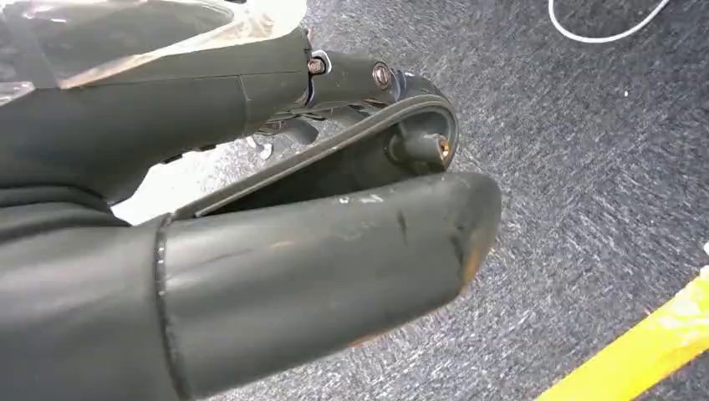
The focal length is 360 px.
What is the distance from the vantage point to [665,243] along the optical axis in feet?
1.53

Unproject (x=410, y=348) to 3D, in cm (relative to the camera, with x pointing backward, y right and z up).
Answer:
(-63.1, 8.7, -25.9)

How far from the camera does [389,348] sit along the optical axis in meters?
0.66

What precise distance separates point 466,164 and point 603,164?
0.22 m

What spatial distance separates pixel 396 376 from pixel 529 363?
0.740 feet

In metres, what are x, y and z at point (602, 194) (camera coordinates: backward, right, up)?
(-0.524, 0.357, 0.012)

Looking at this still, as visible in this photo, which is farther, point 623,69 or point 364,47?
point 364,47

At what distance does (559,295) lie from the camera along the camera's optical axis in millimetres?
520

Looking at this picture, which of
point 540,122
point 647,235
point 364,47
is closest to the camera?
point 647,235

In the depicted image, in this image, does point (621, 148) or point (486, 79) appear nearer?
point (621, 148)

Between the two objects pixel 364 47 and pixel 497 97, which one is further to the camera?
pixel 364 47

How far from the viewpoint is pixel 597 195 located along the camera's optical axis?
0.53m

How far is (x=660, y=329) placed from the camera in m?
0.45

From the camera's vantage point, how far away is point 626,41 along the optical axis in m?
0.56

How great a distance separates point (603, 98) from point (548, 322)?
358 mm

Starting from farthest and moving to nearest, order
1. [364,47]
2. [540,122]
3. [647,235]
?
[364,47] > [540,122] > [647,235]

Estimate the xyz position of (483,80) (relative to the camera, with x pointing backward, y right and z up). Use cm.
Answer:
(-69.8, 24.0, 23.9)

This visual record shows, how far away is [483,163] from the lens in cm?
65.2

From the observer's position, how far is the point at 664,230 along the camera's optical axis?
47.0 centimetres

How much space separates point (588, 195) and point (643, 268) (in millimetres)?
122

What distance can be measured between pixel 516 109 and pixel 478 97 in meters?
0.08

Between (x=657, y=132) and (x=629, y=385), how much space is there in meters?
0.35

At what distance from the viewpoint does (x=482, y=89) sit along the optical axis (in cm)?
69.2
